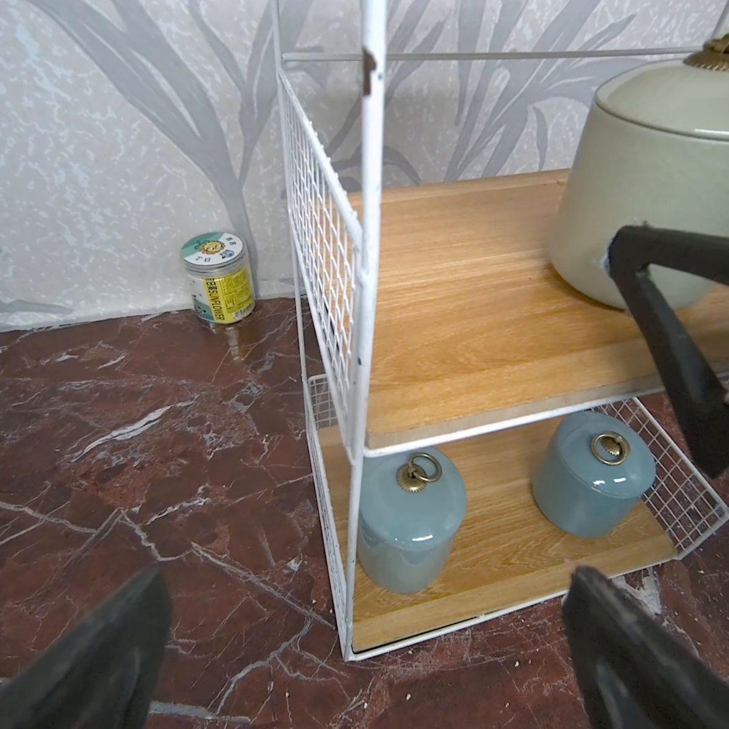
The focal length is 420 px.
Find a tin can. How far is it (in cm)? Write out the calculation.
Location: (215, 251)
Endpoints: (190, 285), (249, 270)
Size in the image = √((249 − 190)² + (285 − 270)²) = 61 px
Real size ≈ 7.4 cm
Distance from the camera = focal length × real size ÷ size in the image = 420 × 7.4 ÷ 61 = 51.0 cm
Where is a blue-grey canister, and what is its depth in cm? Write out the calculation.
Location: (594, 477)
Endpoints: (567, 531), (622, 422)
Size in the image = √((622 − 567)² + (531 − 422)²) = 122 px
Real size ≈ 9.9 cm
Distance from the camera = focal length × real size ÷ size in the image = 420 × 9.9 ÷ 122 = 34.1 cm
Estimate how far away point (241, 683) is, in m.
0.300
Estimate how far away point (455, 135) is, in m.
0.572
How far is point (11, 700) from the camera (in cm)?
6.2
